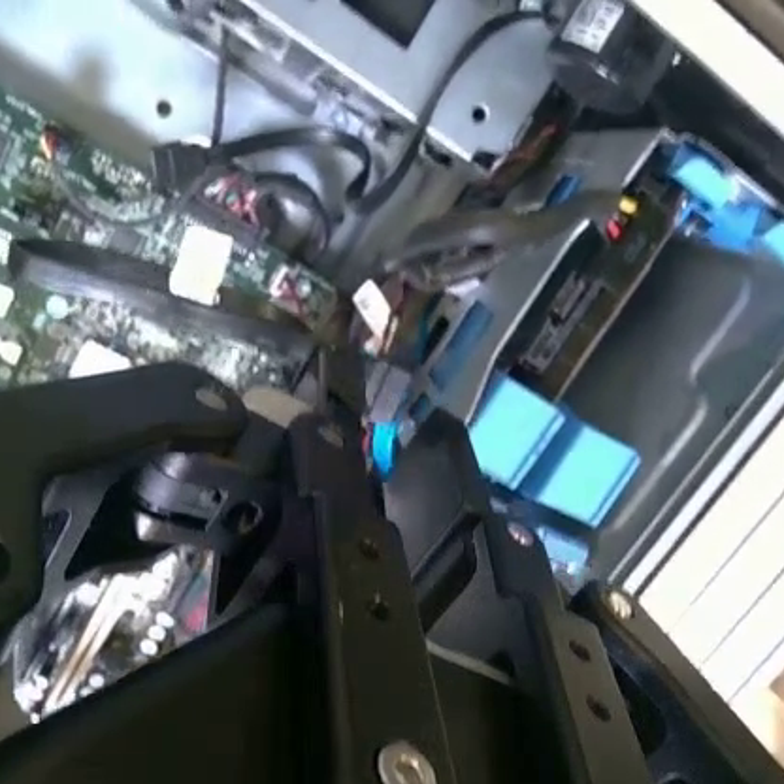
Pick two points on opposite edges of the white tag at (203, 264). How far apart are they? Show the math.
Actual span ≈ 1.4 cm
Endpoints: (177, 256), (225, 272)
Apparent span = √((225 − 177)² + (272 − 256)²) = 51 px
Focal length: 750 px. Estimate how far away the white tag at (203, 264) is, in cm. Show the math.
Depth = focal length × actual span ÷ apparent span = 750 × 1.4 ÷ 51 = 20.6 cm
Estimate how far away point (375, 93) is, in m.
0.223
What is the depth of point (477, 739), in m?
0.080
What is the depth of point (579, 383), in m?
0.294
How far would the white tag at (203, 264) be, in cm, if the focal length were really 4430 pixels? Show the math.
Depth = focal length × actual span ÷ apparent span = 4430 × 1.4 ÷ 51 = 121.6 cm
